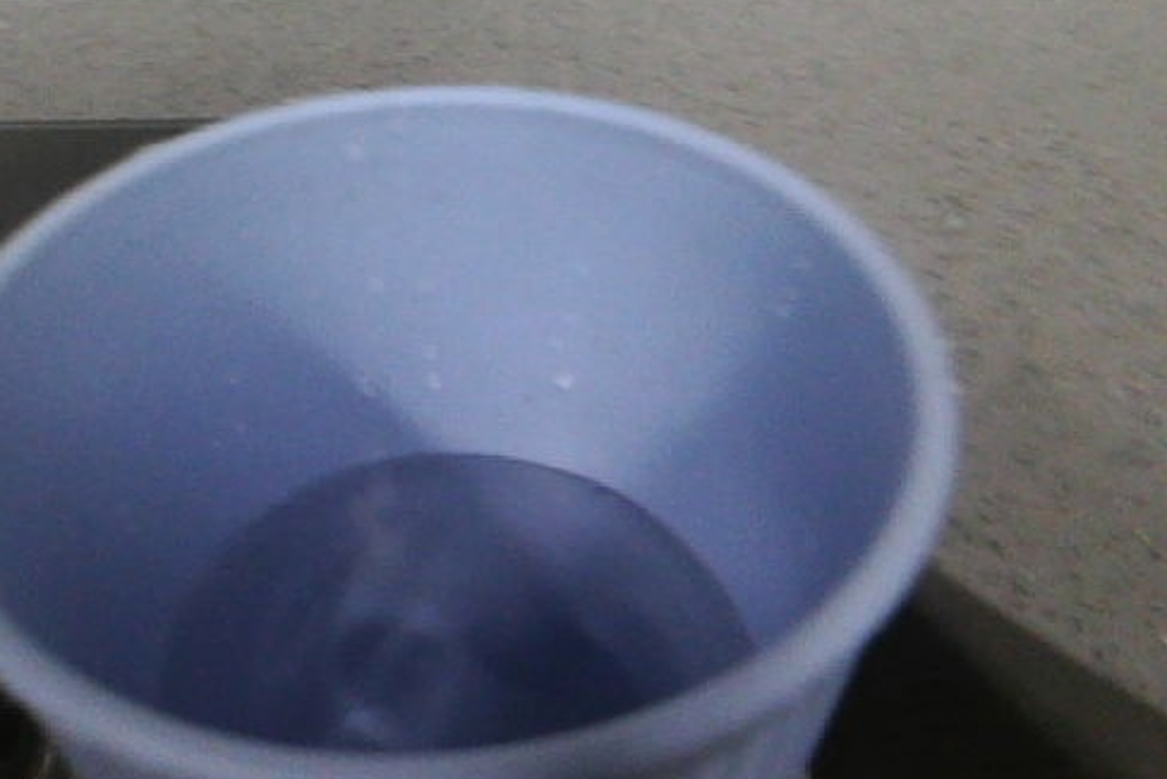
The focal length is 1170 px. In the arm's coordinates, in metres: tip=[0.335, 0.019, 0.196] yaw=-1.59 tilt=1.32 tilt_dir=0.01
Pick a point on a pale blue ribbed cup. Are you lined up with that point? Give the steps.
Pale blue ribbed cup: pixel (427, 339)
Going straight down, the gripper lands at: (427, 667)
Error right in the image ≈ 0.002 m
Error up in the image ≈ 0.029 m
Image right, in the arm's axes = (cos(yaw), sin(yaw)) = (cos(-1.59), sin(-1.59)) = (-0.019, -1.000)
Image up, in the arm's axes = (-sin(yaw), cos(yaw)) = (1.000, -0.019)
Move = error right × image right + error up × image up = 0.002 × (-0.019, -1.000) + 0.029 × (1.000, -0.019) = (0.029, -0.003) m
Goal = tip + move = (0.335, 0.019) + (0.029, -0.003) = (0.364, 0.016) m
Distance to move = √(0.029² + (-0.003)²) = 0.029 m
Lined up (within 0.02 m)? 0.029 ≥ 0.02, so no
